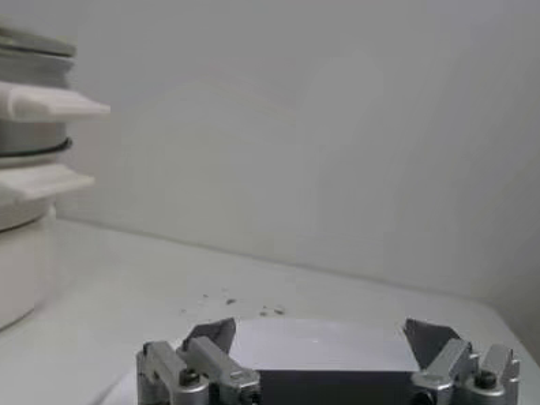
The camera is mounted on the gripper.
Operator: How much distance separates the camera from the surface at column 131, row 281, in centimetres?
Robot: Around 50.6 centimetres.
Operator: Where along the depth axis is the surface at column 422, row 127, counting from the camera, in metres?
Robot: 0.569 metres, roughly.
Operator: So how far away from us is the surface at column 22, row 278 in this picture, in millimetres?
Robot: It's about 375 millimetres away.
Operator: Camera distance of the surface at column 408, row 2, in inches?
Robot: The camera is 21.4 inches from the surface at column 408, row 2.
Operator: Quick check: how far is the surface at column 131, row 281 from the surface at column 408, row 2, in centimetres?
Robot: I'd say 46.6 centimetres.
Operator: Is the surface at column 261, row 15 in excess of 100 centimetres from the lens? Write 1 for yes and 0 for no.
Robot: 0
